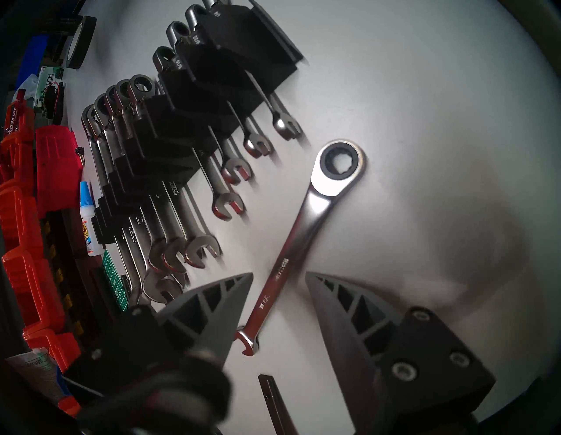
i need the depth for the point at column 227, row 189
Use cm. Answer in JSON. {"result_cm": 13.1}
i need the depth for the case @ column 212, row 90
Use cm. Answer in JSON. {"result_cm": 9.3}
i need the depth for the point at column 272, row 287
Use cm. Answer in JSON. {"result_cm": 12.7}
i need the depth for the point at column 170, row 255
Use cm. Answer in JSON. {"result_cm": 14.2}
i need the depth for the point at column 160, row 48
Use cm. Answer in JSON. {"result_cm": 13.0}
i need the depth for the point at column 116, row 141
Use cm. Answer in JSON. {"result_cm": 18.2}
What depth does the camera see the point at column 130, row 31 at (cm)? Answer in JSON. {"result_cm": 18.0}
